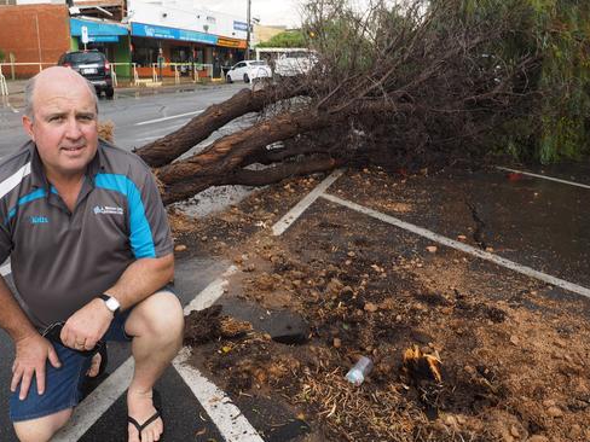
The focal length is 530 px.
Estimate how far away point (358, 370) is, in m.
2.67
